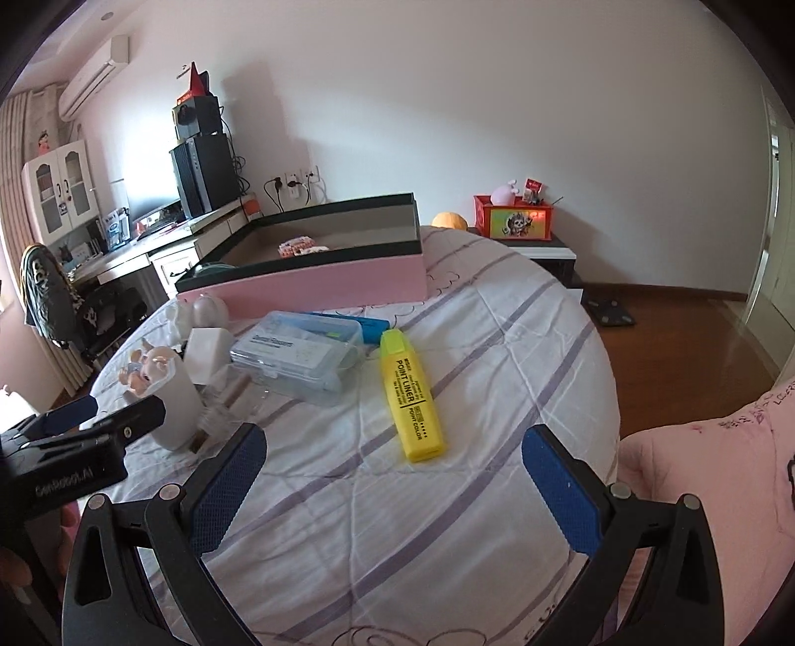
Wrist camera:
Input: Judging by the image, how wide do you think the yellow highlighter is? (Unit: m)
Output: 0.026 m
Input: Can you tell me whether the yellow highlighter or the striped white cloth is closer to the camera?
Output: The striped white cloth
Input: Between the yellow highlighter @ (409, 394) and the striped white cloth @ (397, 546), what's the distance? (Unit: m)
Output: 0.086 m
